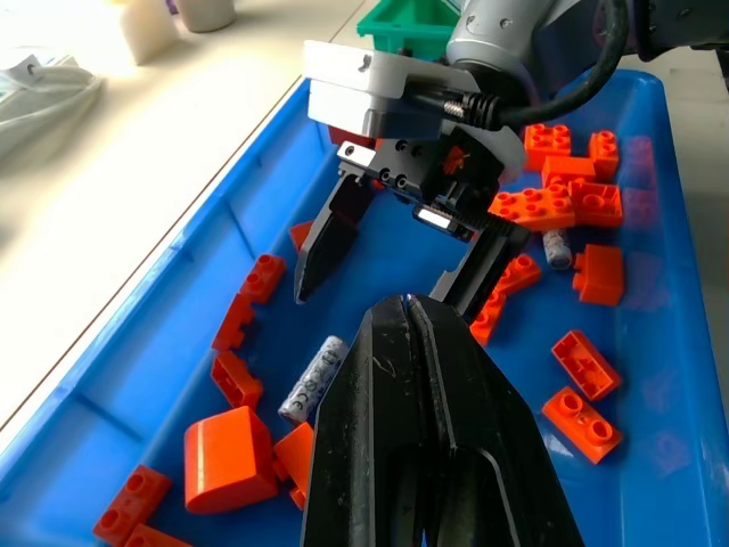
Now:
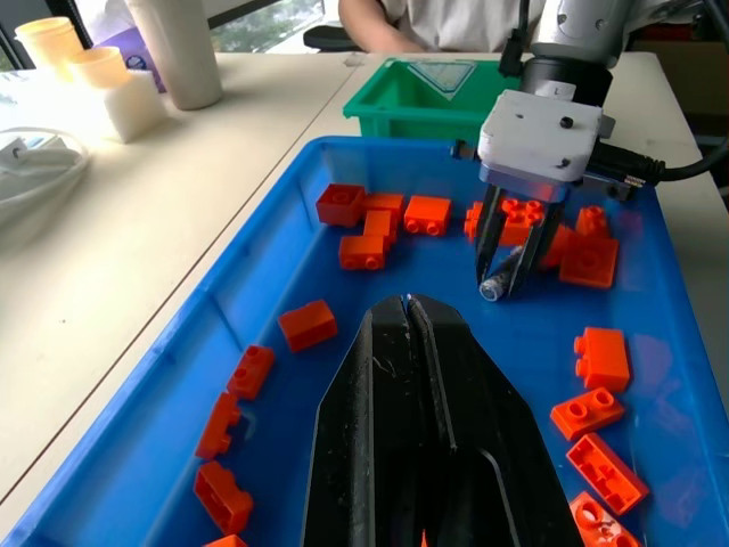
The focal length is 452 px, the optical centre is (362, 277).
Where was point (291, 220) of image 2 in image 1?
[302, 136]
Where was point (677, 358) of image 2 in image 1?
[666, 264]
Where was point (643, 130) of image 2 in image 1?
[669, 58]
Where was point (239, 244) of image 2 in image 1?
[253, 155]
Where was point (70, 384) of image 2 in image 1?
[95, 287]
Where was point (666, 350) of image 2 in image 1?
[658, 259]
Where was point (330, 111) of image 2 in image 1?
[348, 30]
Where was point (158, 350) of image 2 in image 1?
[177, 247]
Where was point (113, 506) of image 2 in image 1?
[139, 381]
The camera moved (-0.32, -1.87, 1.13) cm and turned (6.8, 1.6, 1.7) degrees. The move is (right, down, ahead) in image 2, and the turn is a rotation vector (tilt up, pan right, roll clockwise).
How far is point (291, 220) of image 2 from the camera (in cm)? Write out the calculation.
Same point in image 1: (302, 136)
Lens distortion: small
With the camera's turn undone = (302, 136) rotated by (-6.8, -1.6, -1.7) degrees = (288, 195)
Shift in y = 195 - 220 = -25 px
Pixels from centre = 195 - 277 = -82 px
Depth = (focal length * move down - pixels from centre * move ahead) / shift = (452 * (-1.87) - (-82) * 1.13) / (-25) = (-845.24 - (-92.66)) / (-25) = -752.58 / (-25) = 30.1 cm
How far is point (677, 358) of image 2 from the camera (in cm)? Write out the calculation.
Same point in image 1: (666, 264)
Lens distortion: small
With the camera's turn undone = (666, 264) rotated by (-6.8, -1.6, -1.7) degrees = (649, 309)
Shift in y = 309 - 358 = -49 px
Pixels from centre = 309 - 277 = 32 px
Depth = (focal length * move down - pixels from centre * move ahead) / shift = (452 * (-1.87) - 32 * 1.13) / (-49) = (-845.24 - 36.16) / (-49) = -881.4 / (-49) = 18.0 cm
